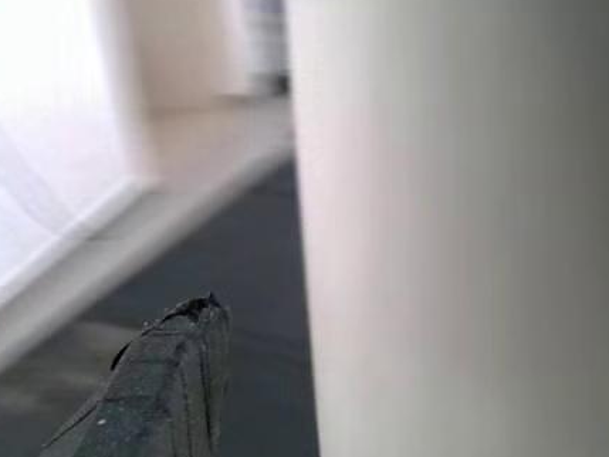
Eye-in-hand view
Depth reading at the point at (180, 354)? 8.1 centimetres
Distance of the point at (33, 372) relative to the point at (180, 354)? 28.8 centimetres
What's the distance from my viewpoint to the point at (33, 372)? 32.7 centimetres
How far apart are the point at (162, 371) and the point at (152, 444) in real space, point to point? 1.2 centimetres
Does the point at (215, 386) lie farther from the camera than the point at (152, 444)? yes
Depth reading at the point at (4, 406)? 30.3 centimetres
